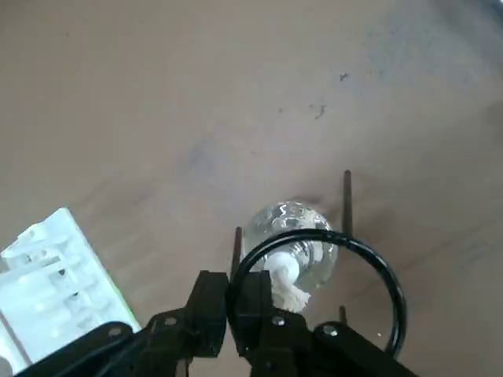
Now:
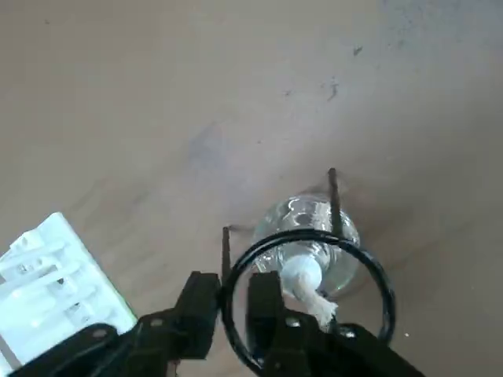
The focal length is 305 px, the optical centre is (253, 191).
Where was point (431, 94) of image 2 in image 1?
[407, 118]
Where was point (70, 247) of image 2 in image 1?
[73, 241]
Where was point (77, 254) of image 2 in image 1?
[79, 247]
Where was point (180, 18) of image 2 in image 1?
[188, 38]
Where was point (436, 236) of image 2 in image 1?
[408, 245]
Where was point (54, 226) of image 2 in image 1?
[60, 220]
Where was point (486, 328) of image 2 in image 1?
[449, 332]
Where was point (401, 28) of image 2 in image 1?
[382, 59]
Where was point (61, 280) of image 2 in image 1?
[62, 271]
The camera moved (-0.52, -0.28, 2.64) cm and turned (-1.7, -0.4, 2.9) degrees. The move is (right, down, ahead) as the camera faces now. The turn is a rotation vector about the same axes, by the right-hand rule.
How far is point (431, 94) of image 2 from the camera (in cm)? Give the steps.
Match in image 1: (407, 118)
Lens distortion: small
Corrected for the turn = (407, 118) rotated by (1.7, 0.4, -2.9) degrees = (407, 100)
Shift in x = 407 − 431 = -24 px
Pixels from centre = 407 − 253 = 154 px
Depth = (focal length × move right − pixels from centre × move ahead) ÷ shift = (305 × (-0.52) − 154 × 2.64) ÷ (-24) = (-158.6 − 406.56) ÷ (-24) = -565.16 ÷ (-24) = 23.5 cm
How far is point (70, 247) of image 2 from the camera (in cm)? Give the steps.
Match in image 1: (73, 241)
Lens distortion: small
Corrected for the turn = (73, 241) rotated by (1.7, 0.4, -2.9) degrees = (79, 240)
Shift in x = 79 − 70 = 9 px, too small to triangulate
Depth ≈ 31.1 cm
